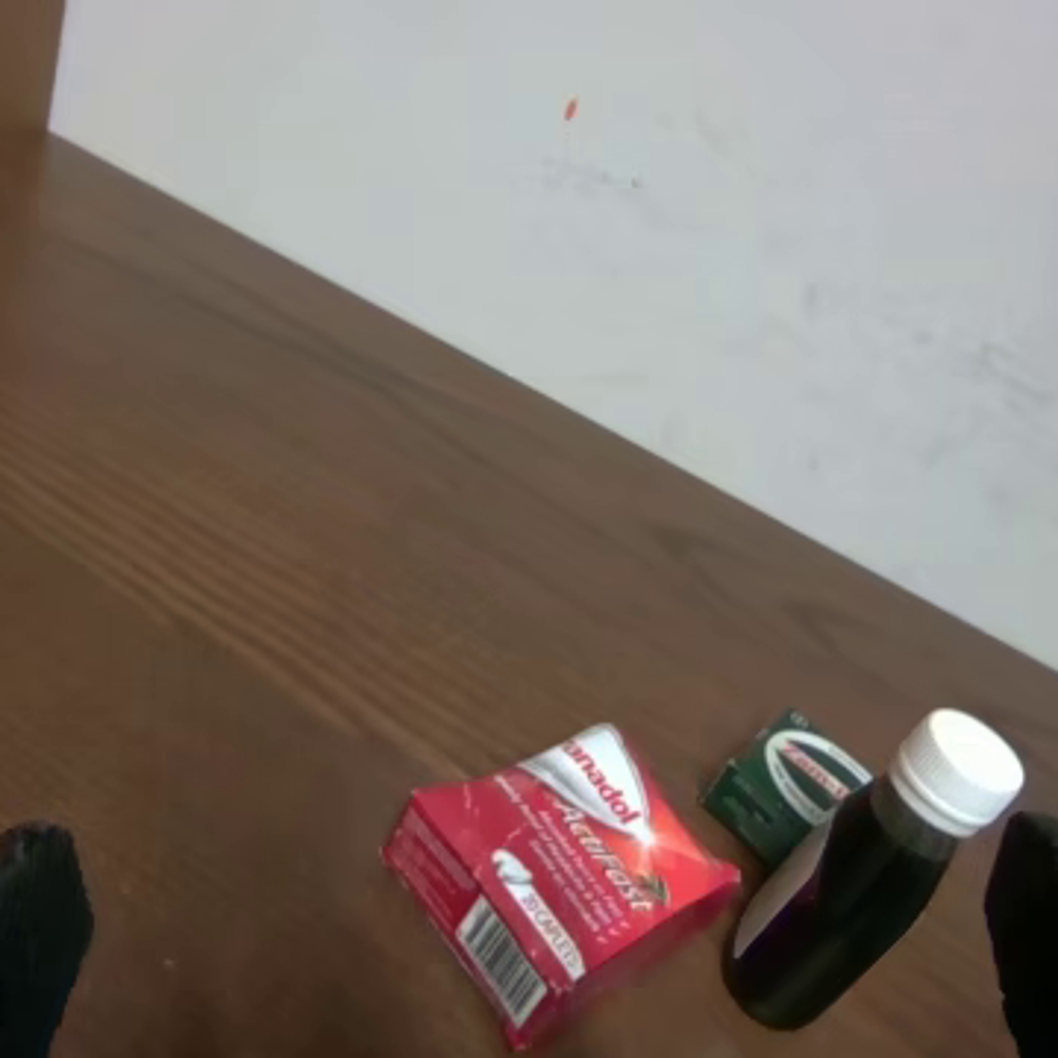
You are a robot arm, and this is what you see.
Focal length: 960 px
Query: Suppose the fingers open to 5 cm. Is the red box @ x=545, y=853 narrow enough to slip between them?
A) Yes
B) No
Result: B) No
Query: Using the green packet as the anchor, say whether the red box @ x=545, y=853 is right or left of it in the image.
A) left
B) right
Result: A) left
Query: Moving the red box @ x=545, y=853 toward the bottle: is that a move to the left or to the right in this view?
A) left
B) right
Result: B) right
